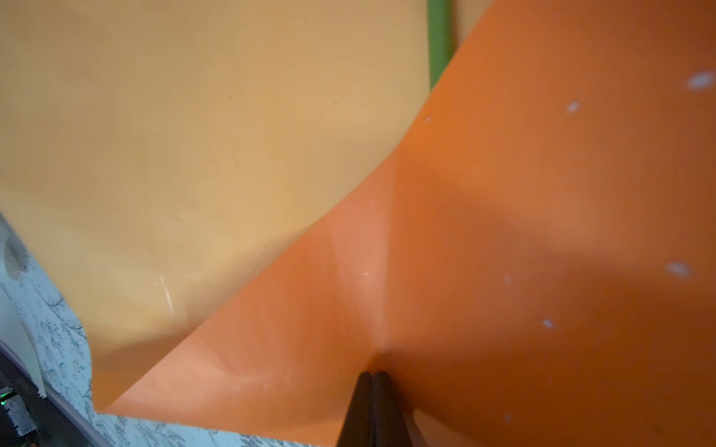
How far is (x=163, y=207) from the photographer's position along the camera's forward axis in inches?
4.98

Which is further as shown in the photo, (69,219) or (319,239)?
(69,219)

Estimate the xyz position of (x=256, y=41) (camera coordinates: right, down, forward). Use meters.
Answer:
(-0.029, -0.050, 0.087)

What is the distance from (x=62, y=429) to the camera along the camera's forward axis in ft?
0.85

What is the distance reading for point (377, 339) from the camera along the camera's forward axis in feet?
0.29

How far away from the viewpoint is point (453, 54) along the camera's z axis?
0.211 feet

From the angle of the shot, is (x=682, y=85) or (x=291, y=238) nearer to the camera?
(x=682, y=85)

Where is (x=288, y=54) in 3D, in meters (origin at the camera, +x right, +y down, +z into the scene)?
(-0.019, -0.044, 0.083)

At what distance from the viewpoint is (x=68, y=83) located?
14.5cm

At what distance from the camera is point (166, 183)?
0.12 m

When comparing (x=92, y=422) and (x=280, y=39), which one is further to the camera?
(x=92, y=422)

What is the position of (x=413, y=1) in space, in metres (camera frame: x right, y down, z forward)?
(0.013, -0.048, 0.066)

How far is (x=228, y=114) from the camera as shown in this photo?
0.322 feet

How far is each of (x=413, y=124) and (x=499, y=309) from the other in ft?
0.16

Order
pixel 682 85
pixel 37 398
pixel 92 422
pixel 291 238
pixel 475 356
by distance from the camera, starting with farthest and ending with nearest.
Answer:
pixel 37 398 > pixel 92 422 > pixel 291 238 > pixel 475 356 > pixel 682 85

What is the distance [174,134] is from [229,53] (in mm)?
40

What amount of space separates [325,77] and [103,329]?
0.21 m

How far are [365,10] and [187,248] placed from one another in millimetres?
107

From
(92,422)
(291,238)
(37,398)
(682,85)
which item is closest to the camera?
(682,85)

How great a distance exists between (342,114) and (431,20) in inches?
1.16

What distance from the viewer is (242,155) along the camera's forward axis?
9.9 cm

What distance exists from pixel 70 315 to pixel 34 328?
0.09 meters

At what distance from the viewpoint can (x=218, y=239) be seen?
114 mm
